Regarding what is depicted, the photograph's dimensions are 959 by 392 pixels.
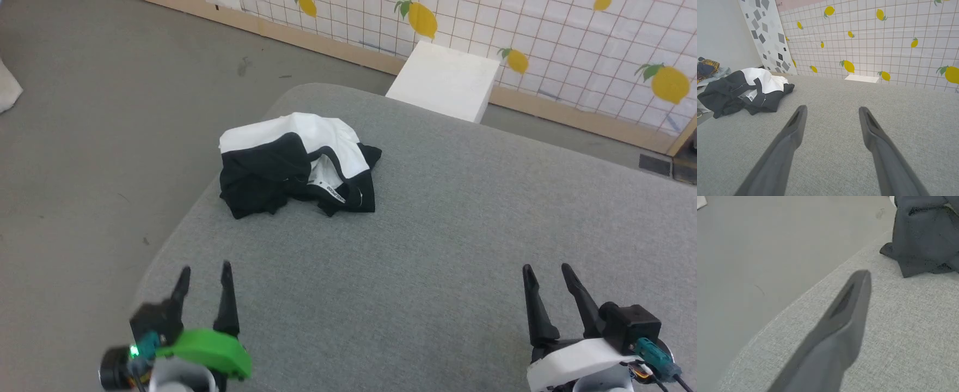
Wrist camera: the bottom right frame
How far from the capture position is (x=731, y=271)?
3.235 feet

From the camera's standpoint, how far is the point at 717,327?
82.5cm

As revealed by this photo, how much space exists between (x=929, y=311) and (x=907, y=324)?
0.026 m

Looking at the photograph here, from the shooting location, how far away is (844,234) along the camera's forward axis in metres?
1.088

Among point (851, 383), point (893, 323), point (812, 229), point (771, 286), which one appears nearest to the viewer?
point (851, 383)

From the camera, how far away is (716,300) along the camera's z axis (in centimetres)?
89.7

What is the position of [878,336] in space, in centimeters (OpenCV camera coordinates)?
(4.3, 3.7, 25.7)

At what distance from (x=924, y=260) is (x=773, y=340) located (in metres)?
0.162

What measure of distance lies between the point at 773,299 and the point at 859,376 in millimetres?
666

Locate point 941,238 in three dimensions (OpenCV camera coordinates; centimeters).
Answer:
(11.3, -5.6, 28.2)

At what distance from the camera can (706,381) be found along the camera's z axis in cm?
70.8

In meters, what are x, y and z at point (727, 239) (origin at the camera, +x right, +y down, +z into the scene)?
(-0.335, -0.191, 1.120)

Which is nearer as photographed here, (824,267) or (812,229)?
(824,267)

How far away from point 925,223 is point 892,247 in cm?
6.4

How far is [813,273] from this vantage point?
3.088 feet

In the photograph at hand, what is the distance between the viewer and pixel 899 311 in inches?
10.77

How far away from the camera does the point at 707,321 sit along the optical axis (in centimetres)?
84.5

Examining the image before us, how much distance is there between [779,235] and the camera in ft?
3.653

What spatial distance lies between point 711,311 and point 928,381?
2.443 feet

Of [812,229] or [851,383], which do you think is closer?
[851,383]

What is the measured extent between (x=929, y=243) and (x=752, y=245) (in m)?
0.876

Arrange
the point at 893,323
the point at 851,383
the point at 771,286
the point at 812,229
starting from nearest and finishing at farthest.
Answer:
the point at 851,383 < the point at 893,323 < the point at 771,286 < the point at 812,229
